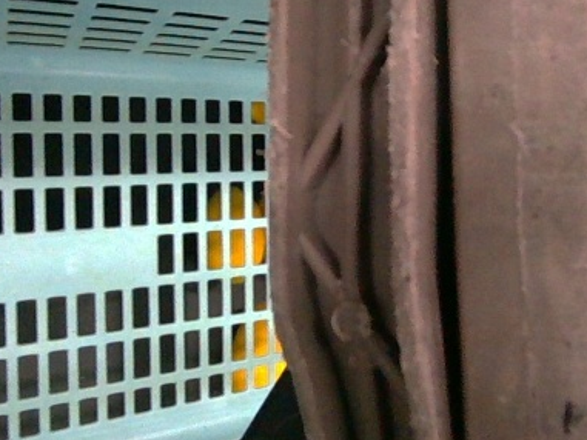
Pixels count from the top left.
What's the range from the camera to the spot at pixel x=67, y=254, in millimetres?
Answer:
308 mm
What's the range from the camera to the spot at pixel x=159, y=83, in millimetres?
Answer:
313 mm
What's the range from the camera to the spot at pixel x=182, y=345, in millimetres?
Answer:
334 mm
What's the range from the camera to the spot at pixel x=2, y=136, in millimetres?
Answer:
290 mm
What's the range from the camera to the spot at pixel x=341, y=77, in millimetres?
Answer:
73 mm
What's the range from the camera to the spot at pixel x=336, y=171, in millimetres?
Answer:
73 mm
